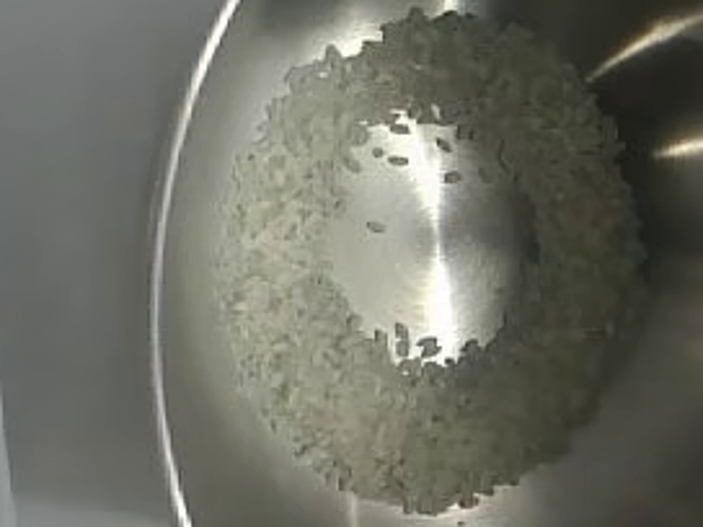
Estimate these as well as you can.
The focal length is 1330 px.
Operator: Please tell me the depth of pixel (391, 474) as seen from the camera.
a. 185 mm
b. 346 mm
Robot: b
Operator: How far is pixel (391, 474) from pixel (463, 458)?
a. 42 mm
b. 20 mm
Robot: b
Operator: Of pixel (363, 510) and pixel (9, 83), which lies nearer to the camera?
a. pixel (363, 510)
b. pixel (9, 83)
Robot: b
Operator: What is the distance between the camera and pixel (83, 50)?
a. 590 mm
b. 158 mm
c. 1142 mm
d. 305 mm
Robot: d
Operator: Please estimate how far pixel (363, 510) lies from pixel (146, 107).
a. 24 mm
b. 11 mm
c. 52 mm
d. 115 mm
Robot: d
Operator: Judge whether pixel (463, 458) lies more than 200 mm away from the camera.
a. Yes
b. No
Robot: a
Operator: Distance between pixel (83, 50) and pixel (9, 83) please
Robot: 19 mm
